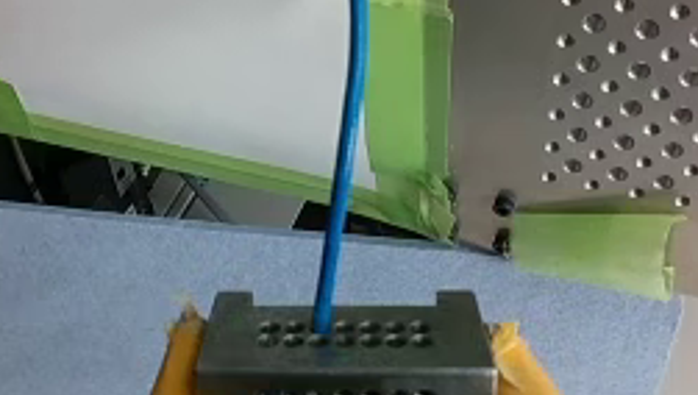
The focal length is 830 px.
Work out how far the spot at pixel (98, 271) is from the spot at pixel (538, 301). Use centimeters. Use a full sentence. The vector from the spot at pixel (98, 271) to the spot at pixel (538, 301) has a length of 27.1 centimeters.
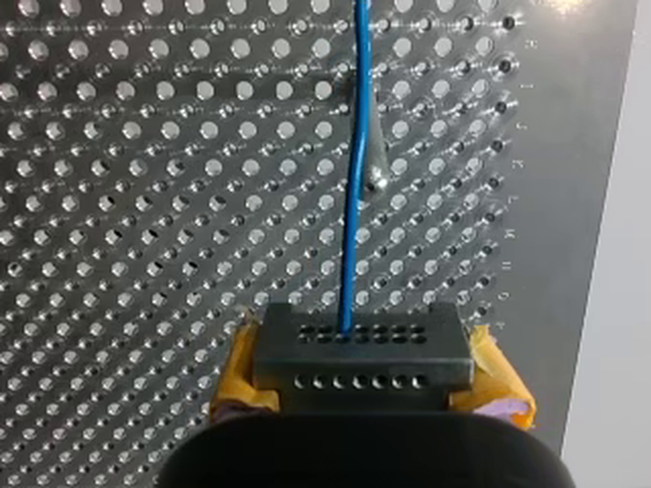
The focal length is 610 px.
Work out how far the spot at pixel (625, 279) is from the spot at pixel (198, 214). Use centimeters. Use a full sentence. The vector from the spot at pixel (625, 279) to the spot at pixel (198, 214) has a length of 25.1 centimeters.
